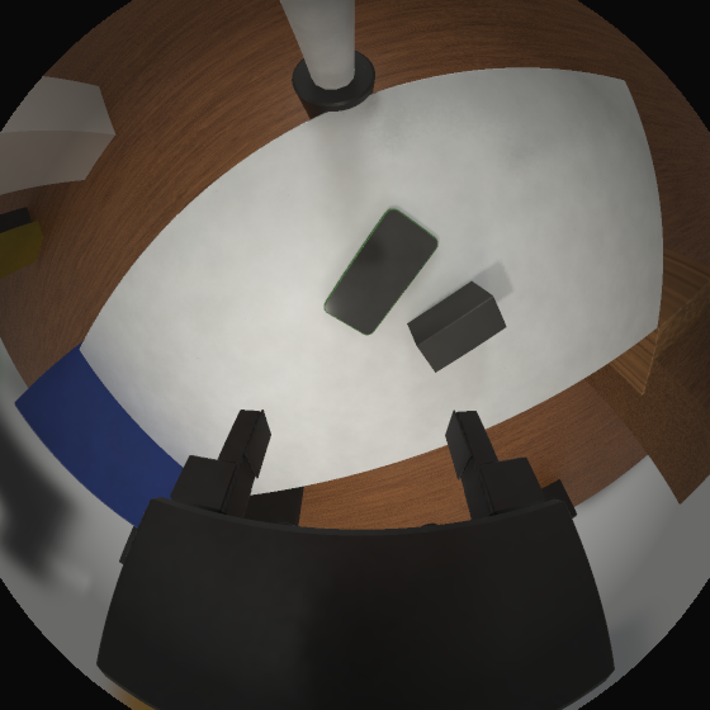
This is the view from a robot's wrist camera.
1. Quick one: depth of the point at (290, 122) in cm?
65.8
2. So how far away from us is the point at (615, 302) in this picture in cm?
29.8
3. The phone at (380, 271) — depth in cm?
29.0
